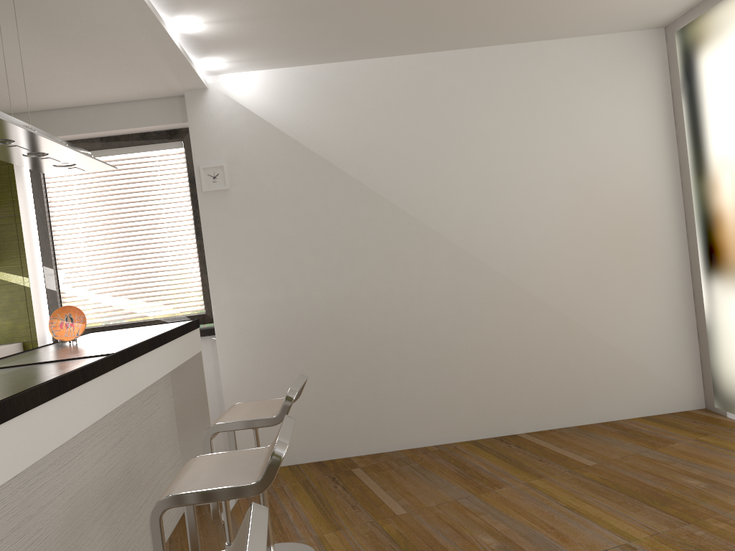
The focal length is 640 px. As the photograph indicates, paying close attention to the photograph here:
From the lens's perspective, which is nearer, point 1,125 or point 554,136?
point 1,125

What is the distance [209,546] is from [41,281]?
2.47m

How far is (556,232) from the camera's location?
4528 millimetres

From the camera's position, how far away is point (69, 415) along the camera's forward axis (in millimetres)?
1962

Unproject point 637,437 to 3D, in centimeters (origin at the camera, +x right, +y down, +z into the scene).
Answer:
(176, 106, 416)

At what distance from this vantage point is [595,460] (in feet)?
12.6

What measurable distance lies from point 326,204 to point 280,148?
1.64ft

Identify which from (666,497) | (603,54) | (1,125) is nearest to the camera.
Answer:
(1,125)

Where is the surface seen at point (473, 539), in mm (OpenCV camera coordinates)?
(498, 1245, 2997)

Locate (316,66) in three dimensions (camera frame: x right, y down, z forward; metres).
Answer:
(-0.36, -1.45, 4.41)

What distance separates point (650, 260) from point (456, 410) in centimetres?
176

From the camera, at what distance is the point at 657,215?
15.0ft

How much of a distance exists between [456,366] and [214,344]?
172cm

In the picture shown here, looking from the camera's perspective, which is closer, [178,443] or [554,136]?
[178,443]

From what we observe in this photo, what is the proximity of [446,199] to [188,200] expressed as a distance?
189cm

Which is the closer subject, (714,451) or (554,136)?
(714,451)

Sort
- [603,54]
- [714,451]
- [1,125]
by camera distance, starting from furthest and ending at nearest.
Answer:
[603,54], [714,451], [1,125]

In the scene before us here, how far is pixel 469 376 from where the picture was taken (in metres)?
4.52

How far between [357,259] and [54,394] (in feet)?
9.07

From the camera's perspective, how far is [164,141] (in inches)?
183

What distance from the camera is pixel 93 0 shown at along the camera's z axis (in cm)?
284

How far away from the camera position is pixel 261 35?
3.75 m

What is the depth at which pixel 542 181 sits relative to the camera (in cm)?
452
